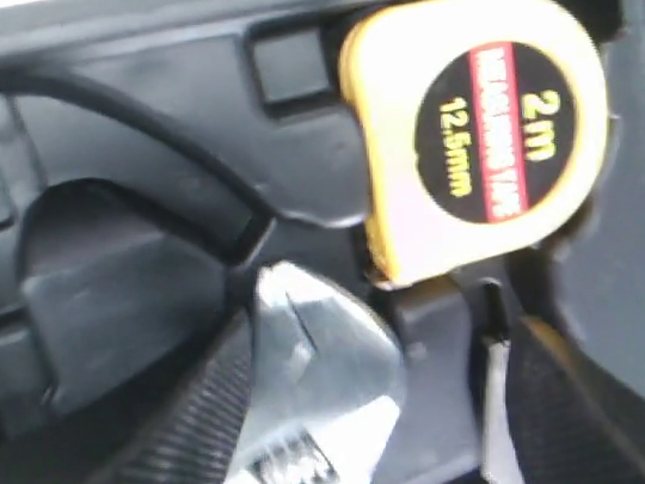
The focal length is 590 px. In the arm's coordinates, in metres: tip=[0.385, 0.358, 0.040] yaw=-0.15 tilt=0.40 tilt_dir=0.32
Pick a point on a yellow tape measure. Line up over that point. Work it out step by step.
Yellow tape measure: at (480, 126)
Spot straight below the gripper: (339, 335)
Gap right in the picture: about 0.032 m
Gap up in the picture: about 0.049 m
Picture right, in the arm's axes = (cos(yaw), sin(yaw)) = (cos(-0.15), sin(-0.15)) = (0.989, -0.149)
Picture up, in the arm's axes = (-sin(yaw), cos(yaw)) = (0.149, 0.989)
Move = gap right * picture right + gap up * picture up = 0.032 * (0.989, -0.149) + 0.049 * (0.149, 0.989) = (0.039, 0.044) m
Goal = tip + move = (0.385, 0.358) + (0.039, 0.044) = (0.424, 0.402) m
Length of the move = sqrt(0.039^2 + 0.044^2) = 0.059 m
Lined up already (within 0.02 m)? 0.059 >= 0.02, so no
